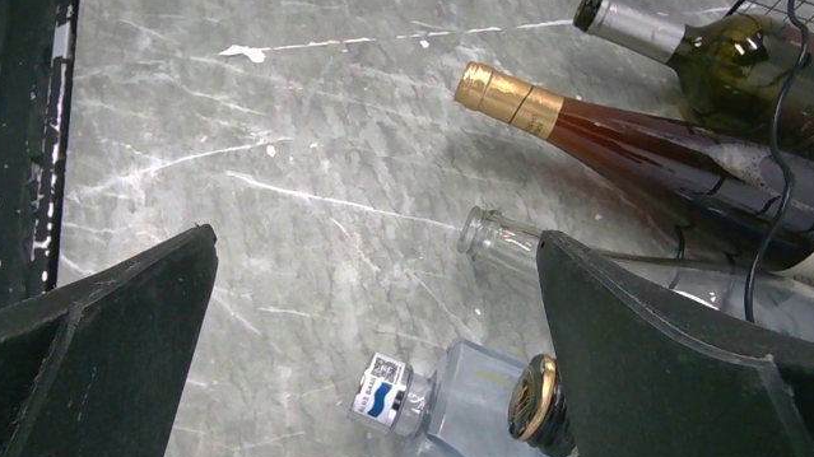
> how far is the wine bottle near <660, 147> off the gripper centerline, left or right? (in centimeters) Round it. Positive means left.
-16
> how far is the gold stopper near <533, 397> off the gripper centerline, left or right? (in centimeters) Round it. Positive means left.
-5
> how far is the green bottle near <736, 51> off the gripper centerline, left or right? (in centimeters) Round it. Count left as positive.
-23
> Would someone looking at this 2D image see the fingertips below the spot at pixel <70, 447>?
no
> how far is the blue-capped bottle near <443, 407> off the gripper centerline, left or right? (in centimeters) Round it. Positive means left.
-3
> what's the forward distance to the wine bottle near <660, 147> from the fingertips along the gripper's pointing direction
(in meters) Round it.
0.14
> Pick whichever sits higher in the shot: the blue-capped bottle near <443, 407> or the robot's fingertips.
the robot's fingertips
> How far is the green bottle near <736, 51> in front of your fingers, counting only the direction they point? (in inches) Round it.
8
